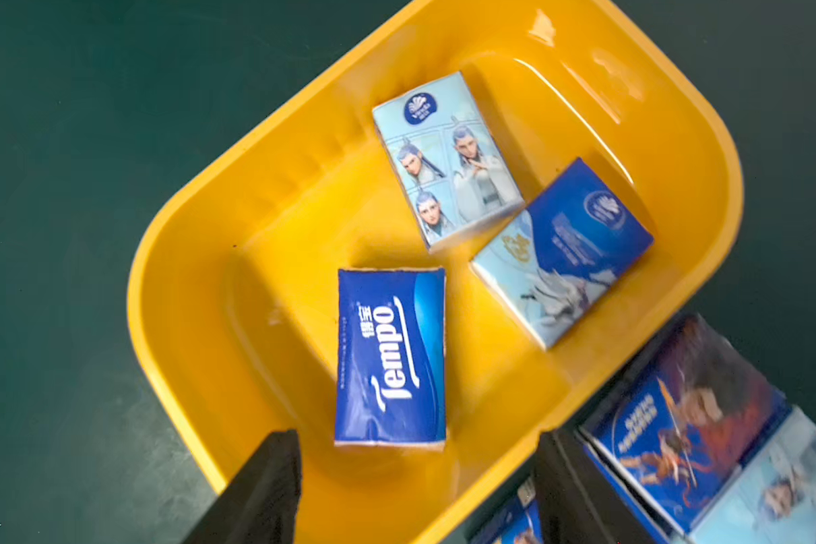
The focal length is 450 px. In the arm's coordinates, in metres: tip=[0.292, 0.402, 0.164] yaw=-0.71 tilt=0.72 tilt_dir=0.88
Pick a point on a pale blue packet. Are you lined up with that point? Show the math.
Pale blue packet: at (450, 167)
Going straight down, the gripper lands at: (407, 396)
Offset right in the image ≈ 0.022 m
Offset up in the image ≈ 0.105 m
Image right, in the arm's axes = (cos(yaw), sin(yaw)) = (cos(-0.71), sin(-0.71)) = (0.758, -0.652)
Image up, in the arm's axes = (-sin(yaw), cos(yaw)) = (0.652, 0.758)
Move = offset right × image right + offset up × image up = 0.022 × (0.758, -0.652) + 0.105 × (0.652, 0.758) = (0.085, 0.065) m
Goal = tip + move = (0.292, 0.402) + (0.085, 0.065) = (0.377, 0.467) m
Length of the move = √(0.085² + 0.065²) = 0.107 m
Lined up (within 0.02 m)? 0.107 ≥ 0.02, so no
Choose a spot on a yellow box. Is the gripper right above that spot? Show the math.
Yellow box: at (293, 209)
Going straight down, the gripper lands at: (407, 396)
Offset right in the image ≈ -0.064 m
Offset up in the image ≈ 0.090 m
Image right, in the arm's axes = (cos(yaw), sin(yaw)) = (cos(-0.71), sin(-0.71)) = (0.758, -0.652)
Image up, in the arm's axes = (-sin(yaw), cos(yaw)) = (0.652, 0.758)
Move = offset right × image right + offset up × image up = -0.064 × (0.758, -0.652) + 0.090 × (0.652, 0.758) = (0.010, 0.110) m
Goal = tip + move = (0.292, 0.402) + (0.010, 0.110) = (0.302, 0.512) m
Length of the move = √(0.010² + 0.110²) = 0.110 m
Lined up (within 0.02 m)? 0.110 ≥ 0.02, so no
